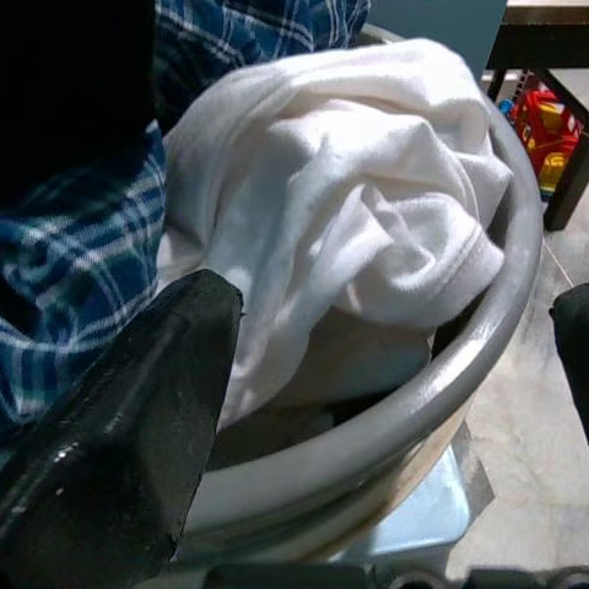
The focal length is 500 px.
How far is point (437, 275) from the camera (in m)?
0.142
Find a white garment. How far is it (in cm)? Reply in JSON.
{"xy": [358, 171], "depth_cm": 13.4}
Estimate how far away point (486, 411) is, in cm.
77.9
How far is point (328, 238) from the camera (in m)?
0.126
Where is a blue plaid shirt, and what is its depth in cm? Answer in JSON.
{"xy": [64, 247], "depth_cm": 11.4}
